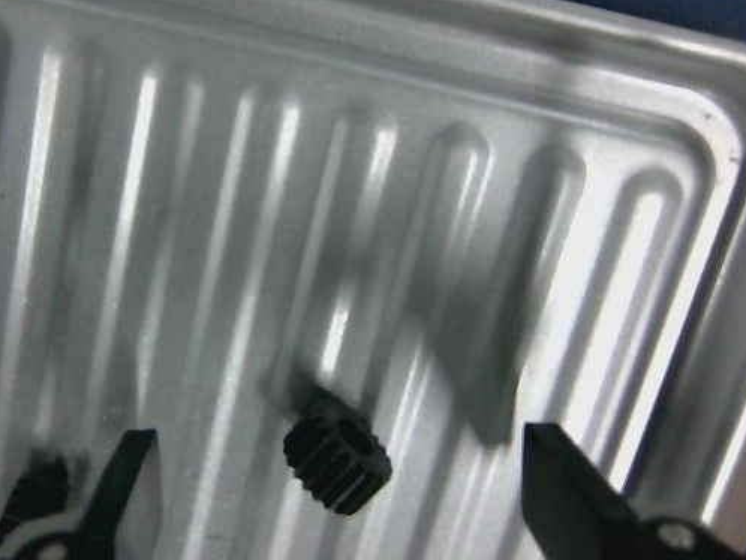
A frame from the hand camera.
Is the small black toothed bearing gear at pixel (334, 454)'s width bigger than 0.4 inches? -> yes
